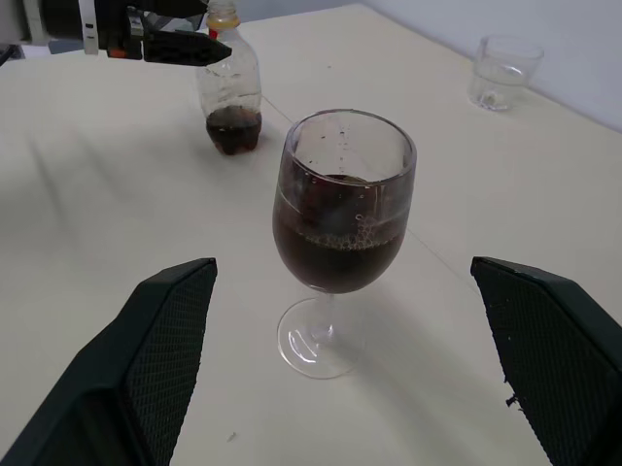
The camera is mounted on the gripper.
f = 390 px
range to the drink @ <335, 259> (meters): 0.19
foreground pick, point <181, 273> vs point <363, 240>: point <181, 273>
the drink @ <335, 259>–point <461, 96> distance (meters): 0.50
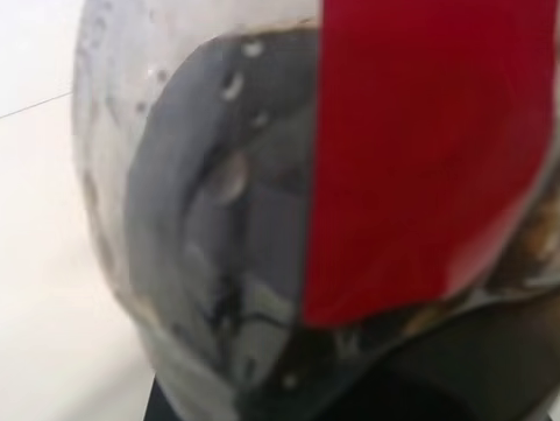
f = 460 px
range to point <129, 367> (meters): 0.15
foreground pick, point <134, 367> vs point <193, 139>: point <134, 367>
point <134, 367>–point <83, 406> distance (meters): 0.02
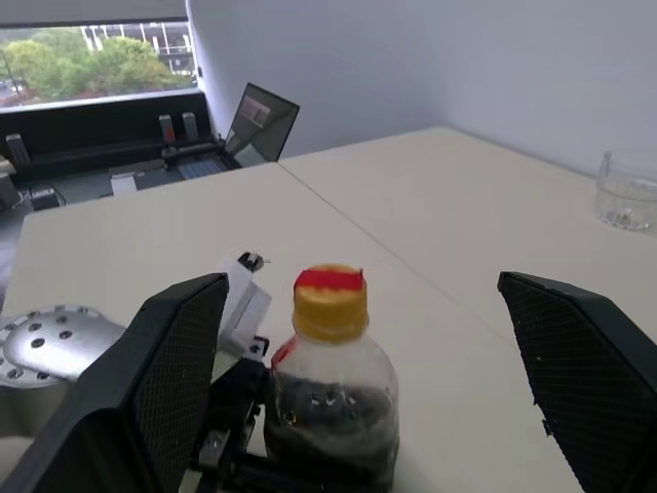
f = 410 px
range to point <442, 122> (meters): 0.90
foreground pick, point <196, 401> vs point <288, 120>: point <196, 401>
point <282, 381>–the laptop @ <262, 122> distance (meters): 0.91
